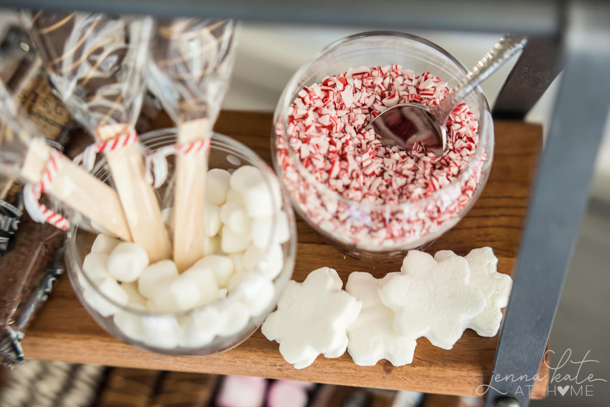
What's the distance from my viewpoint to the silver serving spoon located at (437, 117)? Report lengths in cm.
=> 32.6 cm.
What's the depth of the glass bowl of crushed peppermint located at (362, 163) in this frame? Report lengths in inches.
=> 12.5 in.
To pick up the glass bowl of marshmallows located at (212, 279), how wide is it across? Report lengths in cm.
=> 9.6 cm.
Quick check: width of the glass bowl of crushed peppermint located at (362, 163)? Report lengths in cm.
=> 10.1 cm.
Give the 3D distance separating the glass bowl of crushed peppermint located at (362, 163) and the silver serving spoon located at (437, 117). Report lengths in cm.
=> 4.2 cm.
